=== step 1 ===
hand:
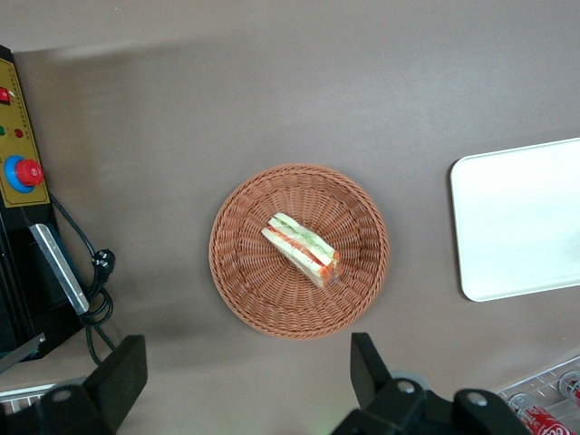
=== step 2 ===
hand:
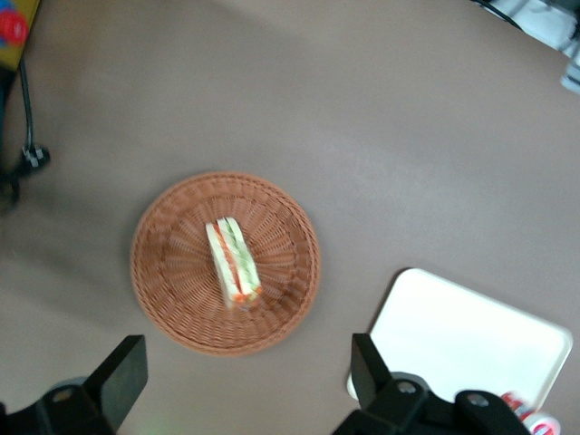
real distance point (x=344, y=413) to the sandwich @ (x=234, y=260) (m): 0.38
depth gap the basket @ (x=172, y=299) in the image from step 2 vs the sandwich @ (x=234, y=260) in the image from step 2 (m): 0.08
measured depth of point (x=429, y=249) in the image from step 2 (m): 0.63
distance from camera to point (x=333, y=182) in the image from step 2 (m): 0.60
